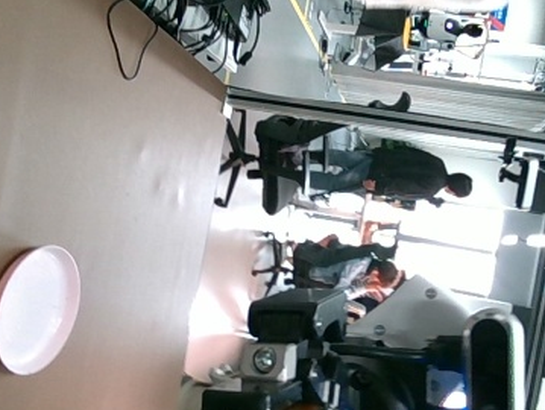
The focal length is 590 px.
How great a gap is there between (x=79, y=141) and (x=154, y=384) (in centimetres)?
66.7

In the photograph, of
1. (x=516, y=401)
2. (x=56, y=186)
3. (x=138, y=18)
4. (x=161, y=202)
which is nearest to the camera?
(x=516, y=401)

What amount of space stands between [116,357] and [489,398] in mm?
967

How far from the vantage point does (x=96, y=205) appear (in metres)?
0.983

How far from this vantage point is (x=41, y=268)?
0.848 metres

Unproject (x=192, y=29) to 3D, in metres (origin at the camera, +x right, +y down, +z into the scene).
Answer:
(-0.161, -0.353, 1.222)

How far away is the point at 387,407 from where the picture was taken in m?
0.285

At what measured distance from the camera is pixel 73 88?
34.49 inches

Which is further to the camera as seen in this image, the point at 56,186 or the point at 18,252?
the point at 56,186

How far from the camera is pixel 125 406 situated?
1.203m

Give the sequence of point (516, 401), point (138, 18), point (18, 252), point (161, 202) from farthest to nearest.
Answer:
point (161, 202), point (138, 18), point (18, 252), point (516, 401)

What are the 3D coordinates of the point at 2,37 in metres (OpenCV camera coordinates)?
(-0.321, -0.198, 0.724)

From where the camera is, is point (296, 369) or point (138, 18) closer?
point (296, 369)

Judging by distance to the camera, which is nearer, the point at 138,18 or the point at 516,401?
the point at 516,401

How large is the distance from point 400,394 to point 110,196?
0.812 m

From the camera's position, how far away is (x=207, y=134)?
1411mm

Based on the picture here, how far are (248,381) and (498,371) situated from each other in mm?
139

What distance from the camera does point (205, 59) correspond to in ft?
4.374

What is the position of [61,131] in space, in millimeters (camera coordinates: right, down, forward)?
(-301, -104, 862)

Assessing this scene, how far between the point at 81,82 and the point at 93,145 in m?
0.102

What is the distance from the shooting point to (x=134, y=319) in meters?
1.189

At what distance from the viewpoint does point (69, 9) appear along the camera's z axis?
2.754ft

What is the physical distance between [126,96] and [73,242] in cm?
26.7
